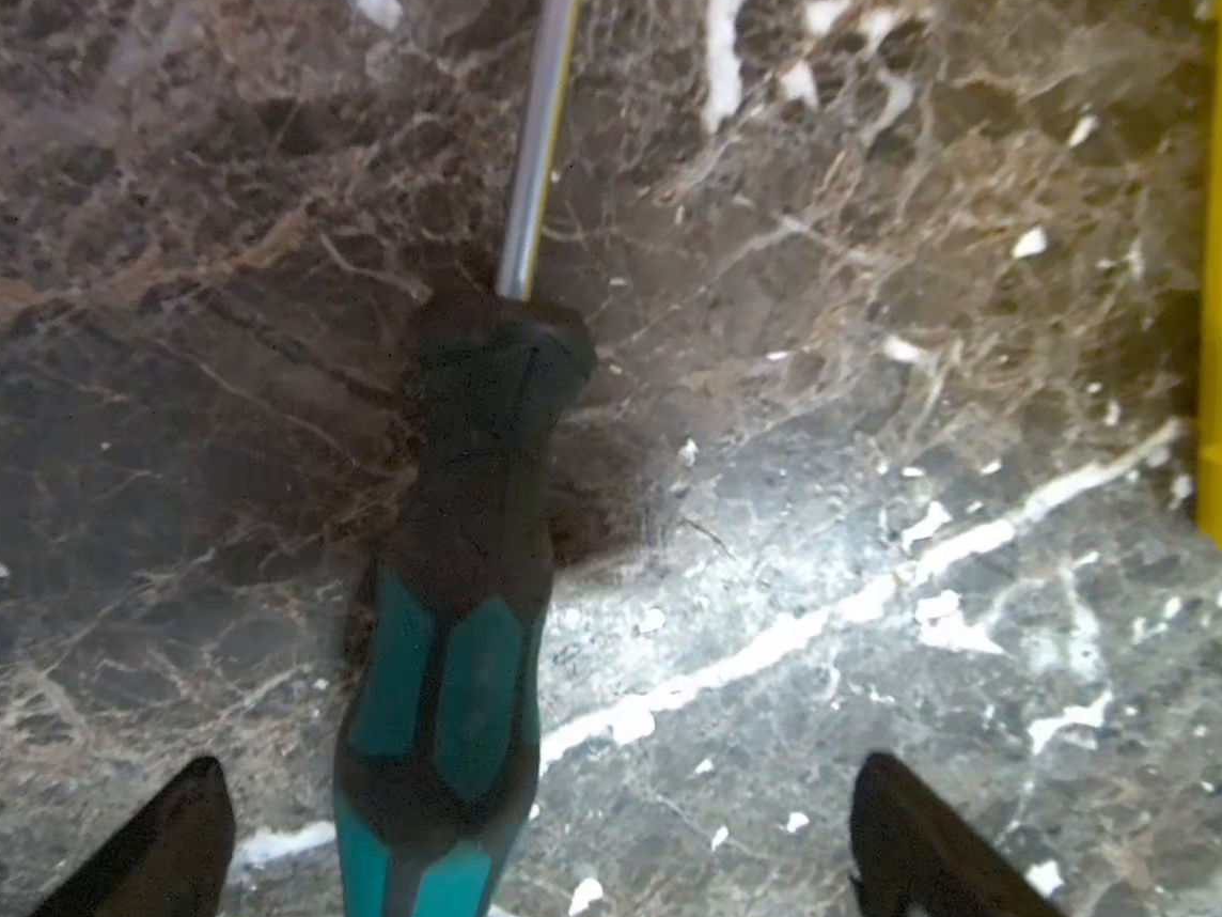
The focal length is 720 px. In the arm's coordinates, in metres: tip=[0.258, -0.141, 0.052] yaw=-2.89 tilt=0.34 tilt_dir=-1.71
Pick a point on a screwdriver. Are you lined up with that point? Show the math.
Screwdriver: at (439, 741)
Going straight down, the gripper lands at: (537, 749)
Offset right in the image ≈ -0.015 m
Offset up in the image ≈ 0.004 m
Image right, in the arm's axes = (cos(yaw), sin(yaw)) = (cos(-2.89), sin(-2.89)) = (-0.969, -0.249)
Image up, in the arm's axes = (-sin(yaw), cos(yaw)) = (0.249, -0.969)
Move = offset right × image right + offset up × image up = -0.015 × (-0.969, -0.249) + 0.004 × (0.249, -0.969) = (0.016, 0.000) m
Goal = tip + move = (0.258, -0.141) + (0.016, 0.000) = (0.274, -0.141) m
Length of the move = √(0.016² + 0.000²) = 0.016 m
Lined up (within 0.02 m)? 0.016 < 0.02, so yes
